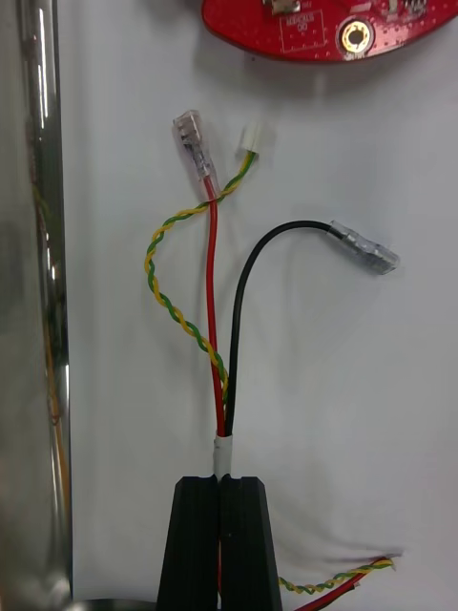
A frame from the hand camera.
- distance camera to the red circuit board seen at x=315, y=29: 8 cm
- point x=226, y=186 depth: 11 cm
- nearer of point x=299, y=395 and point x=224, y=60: Point x=224, y=60
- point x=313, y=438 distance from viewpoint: 13 cm
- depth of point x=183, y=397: 13 cm
